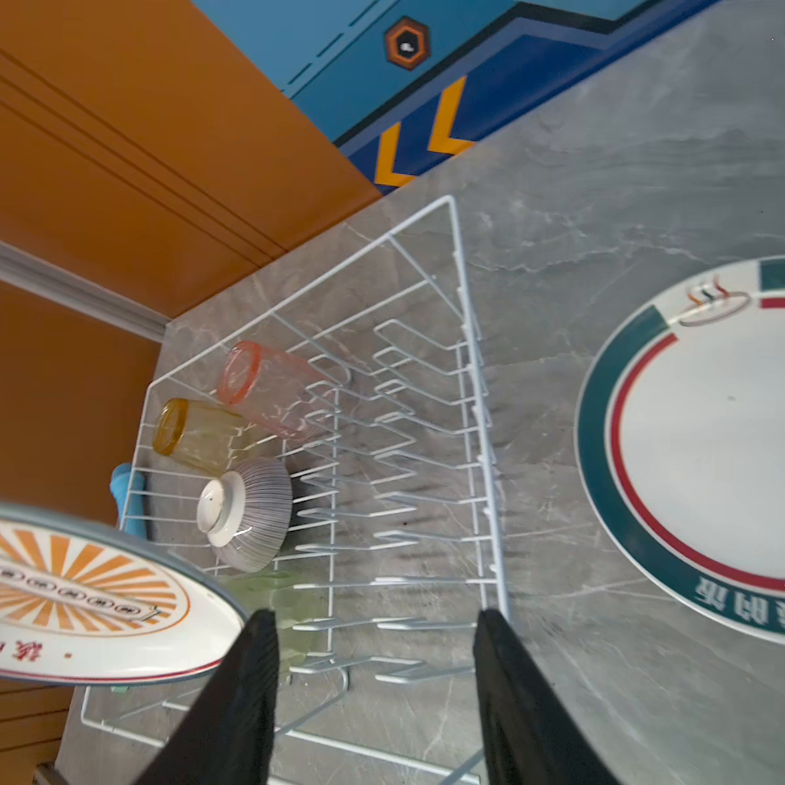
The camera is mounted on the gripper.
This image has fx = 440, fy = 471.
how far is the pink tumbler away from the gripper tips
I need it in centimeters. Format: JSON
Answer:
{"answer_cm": 34}
